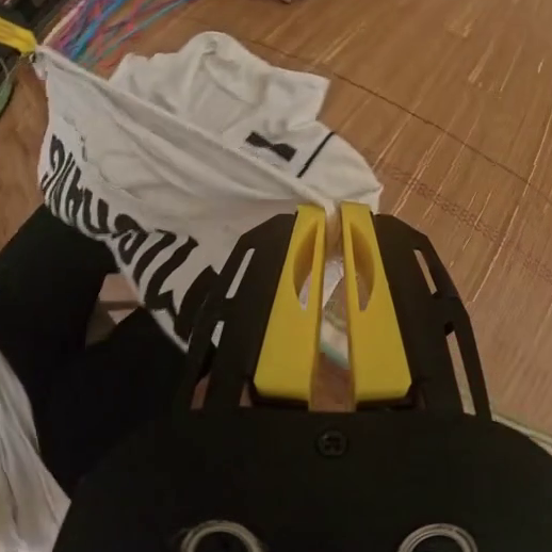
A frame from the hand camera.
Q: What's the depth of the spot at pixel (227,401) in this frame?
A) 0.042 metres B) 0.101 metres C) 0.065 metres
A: C) 0.065 metres
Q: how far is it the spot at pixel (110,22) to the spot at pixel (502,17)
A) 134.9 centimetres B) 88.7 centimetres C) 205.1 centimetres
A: B) 88.7 centimetres
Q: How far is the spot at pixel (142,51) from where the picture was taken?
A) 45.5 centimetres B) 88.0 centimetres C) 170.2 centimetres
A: A) 45.5 centimetres
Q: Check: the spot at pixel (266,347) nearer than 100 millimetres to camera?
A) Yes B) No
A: A) Yes
